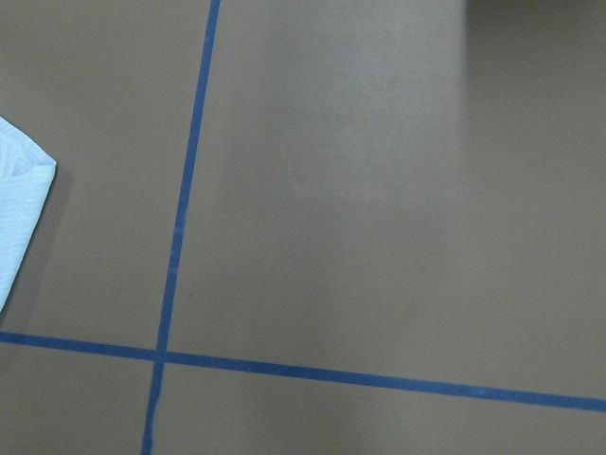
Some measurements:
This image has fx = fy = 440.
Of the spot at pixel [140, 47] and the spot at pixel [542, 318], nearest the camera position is the spot at pixel [542, 318].
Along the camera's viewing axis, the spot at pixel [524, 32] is 0.423 m out.
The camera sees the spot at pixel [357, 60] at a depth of 0.431 m.
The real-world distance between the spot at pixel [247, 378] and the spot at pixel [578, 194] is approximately 0.339 m.
